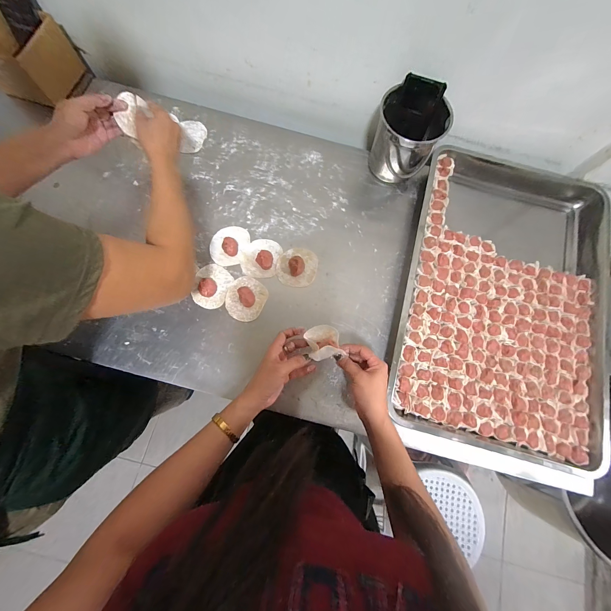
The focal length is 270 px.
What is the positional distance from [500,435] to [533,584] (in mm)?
1279

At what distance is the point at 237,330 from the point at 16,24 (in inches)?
30.93

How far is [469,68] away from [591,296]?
0.51 metres

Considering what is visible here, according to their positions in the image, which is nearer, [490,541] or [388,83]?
[388,83]

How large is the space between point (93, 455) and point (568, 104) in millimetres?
1075

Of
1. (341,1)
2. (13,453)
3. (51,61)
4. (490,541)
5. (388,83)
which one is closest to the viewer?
(13,453)

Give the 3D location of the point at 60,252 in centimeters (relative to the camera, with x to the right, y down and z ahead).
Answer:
(-22.6, -4.9, 25.2)

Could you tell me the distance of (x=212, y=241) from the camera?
1.863 ft

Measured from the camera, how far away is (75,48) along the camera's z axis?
60.8 centimetres

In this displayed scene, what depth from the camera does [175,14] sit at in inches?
22.99

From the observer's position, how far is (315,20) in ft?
1.65

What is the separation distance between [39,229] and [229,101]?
0.68 meters

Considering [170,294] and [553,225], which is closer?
[170,294]

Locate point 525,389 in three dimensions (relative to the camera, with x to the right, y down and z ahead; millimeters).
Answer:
(405, 155, 504)

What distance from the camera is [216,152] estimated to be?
2.019ft

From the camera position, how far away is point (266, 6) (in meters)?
0.53

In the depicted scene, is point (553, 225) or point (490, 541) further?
point (490, 541)

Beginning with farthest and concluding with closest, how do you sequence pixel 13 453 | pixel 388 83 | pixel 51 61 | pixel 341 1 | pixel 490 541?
pixel 490 541 > pixel 51 61 > pixel 388 83 > pixel 341 1 > pixel 13 453

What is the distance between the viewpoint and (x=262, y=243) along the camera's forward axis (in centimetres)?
57.1

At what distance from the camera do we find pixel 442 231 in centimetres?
56.6

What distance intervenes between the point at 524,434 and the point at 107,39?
117.5 centimetres

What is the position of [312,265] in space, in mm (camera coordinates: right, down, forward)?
(14, -82, 565)

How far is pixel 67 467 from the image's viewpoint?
1.377 ft
